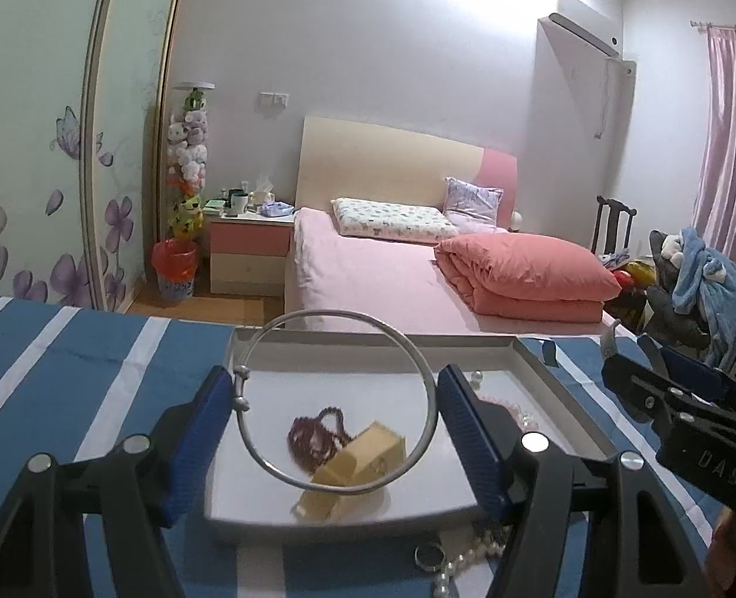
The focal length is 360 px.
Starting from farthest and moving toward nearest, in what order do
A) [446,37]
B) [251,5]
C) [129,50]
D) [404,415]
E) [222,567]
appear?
[446,37] → [251,5] → [129,50] → [404,415] → [222,567]

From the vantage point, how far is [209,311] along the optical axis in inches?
68.91

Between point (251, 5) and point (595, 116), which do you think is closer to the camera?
point (251, 5)

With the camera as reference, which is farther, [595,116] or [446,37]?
[595,116]

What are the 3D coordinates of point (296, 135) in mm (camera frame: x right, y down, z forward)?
(-408, -962, 1958)

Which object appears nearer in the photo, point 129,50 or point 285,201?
point 129,50

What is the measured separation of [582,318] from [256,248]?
1623 mm

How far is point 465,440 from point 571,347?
1.586ft

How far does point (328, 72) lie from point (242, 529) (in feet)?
7.288

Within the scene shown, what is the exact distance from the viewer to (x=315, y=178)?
6.654 feet

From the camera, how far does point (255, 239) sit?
6.028 ft

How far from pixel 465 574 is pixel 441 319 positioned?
103.0cm

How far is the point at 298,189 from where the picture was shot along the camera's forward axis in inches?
79.94

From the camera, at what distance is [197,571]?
148 millimetres

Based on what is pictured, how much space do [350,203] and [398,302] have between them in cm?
95.6

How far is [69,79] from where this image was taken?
0.751 meters

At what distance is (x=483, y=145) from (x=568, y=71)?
42.82 inches

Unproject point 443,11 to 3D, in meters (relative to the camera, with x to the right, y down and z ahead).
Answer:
(0.542, -1.839, 1.763)

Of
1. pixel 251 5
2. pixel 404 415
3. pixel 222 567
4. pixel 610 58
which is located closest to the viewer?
pixel 222 567

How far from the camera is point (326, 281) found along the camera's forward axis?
4.256 ft

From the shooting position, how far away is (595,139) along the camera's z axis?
7.820 ft

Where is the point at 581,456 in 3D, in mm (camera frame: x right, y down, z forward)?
(208, 152, 281)

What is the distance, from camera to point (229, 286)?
6.313 feet
